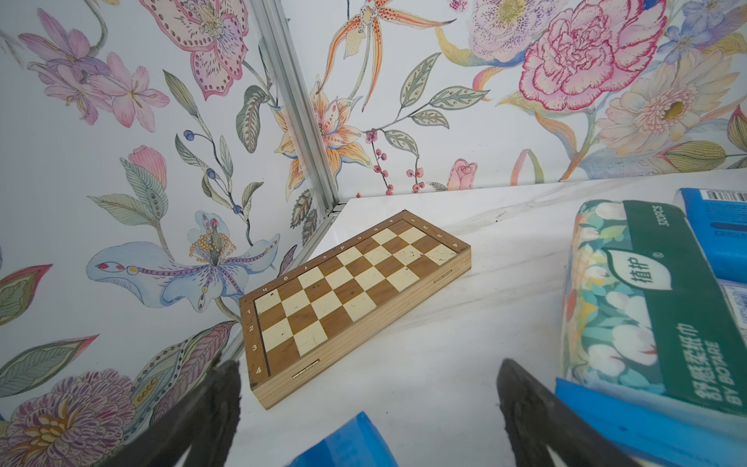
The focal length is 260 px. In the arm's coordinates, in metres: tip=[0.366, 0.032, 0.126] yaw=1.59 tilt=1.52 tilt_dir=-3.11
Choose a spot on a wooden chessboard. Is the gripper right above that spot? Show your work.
Wooden chessboard: at (355, 290)
Going straight down, the gripper lands: below the picture
Gap right in the picture: about -0.033 m
Gap up in the picture: about 0.143 m
Picture right, in the arm's axes = (cos(yaw), sin(yaw)) = (cos(1.59), sin(1.59)) = (-0.019, 1.000)
Picture up, in the arm's axes = (-sin(yaw), cos(yaw)) = (-1.000, -0.019)
Move = gap right * picture right + gap up * picture up = -0.033 * (-0.019, 1.000) + 0.143 * (-1.000, -0.019) = (-0.142, -0.036) m
Target = tip + move = (0.366, 0.032) + (-0.142, -0.036) = (0.224, -0.004) m
Length of the move = sqrt((-0.142)^2 + (-0.036)^2) = 0.146 m
Lined up (within 0.02 m)? 0.146 >= 0.02, so no
